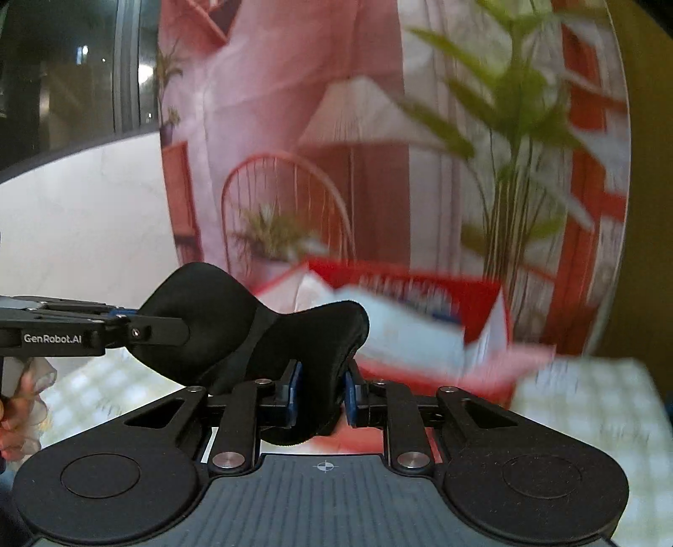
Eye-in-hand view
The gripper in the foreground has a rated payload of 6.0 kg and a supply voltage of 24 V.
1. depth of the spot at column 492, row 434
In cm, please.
6.1 cm.
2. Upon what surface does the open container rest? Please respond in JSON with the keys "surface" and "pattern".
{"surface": "cloth-covered table", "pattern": "checkered"}
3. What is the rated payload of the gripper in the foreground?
The rated payload of the gripper is 6.0 kg.
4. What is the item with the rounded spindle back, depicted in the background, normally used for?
It is normally used for sitting on.
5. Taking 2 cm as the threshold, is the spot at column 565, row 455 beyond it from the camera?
yes
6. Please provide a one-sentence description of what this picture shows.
A black gripper holds a soft black object in front of an open red box, with a printed backdrop of a room and plants behind it and part of another gripper visible at the left.
